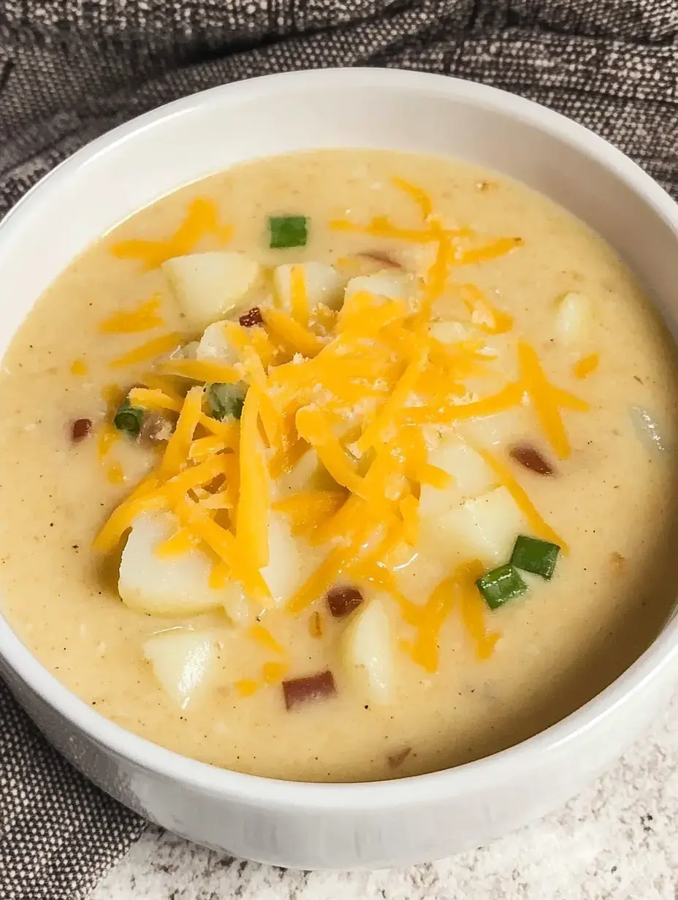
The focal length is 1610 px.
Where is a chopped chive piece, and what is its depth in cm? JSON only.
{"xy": [500, 585], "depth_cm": 30.8}
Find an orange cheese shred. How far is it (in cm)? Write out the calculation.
Location: (253, 489)
Opposite edges: (249, 391), (255, 567)
Span in pixels = √((255 − 249)² + (567 − 391)²) = 176 px
Actual span ≈ 3.3 cm
Depth = focal length × actual span ÷ span in pixels = 1610 × 3.3 ÷ 176 = 30.2 cm
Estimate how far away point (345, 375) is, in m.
0.320
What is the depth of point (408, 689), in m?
0.301
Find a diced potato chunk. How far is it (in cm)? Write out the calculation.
Location: (476, 528)
Opposite edges: (427, 542), (523, 516)
Span in pixels = √((523 − 427)² + (542 − 516)²) = 99 px
Actual span ≈ 1.9 cm
Depth = focal length × actual span ÷ span in pixels = 1610 × 1.9 ÷ 99 = 30.9 cm
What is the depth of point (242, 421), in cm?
31.1
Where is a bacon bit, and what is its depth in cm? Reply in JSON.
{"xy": [308, 689], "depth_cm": 30.1}
